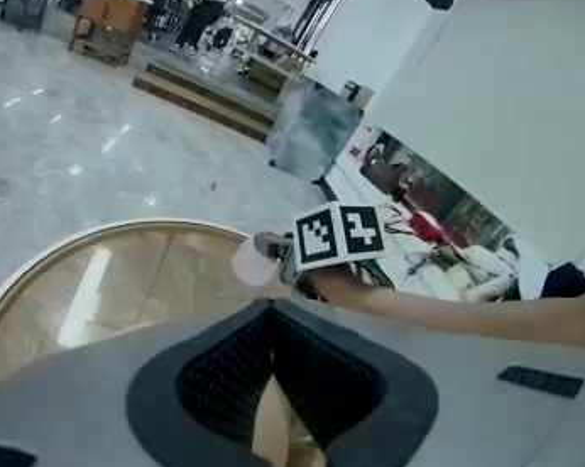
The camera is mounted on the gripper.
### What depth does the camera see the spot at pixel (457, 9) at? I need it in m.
1.43 meters.

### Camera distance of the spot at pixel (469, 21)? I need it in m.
1.35 meters.

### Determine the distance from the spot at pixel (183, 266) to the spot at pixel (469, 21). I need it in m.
2.46 meters.

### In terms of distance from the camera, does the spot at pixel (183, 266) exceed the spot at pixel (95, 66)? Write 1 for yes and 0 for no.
0

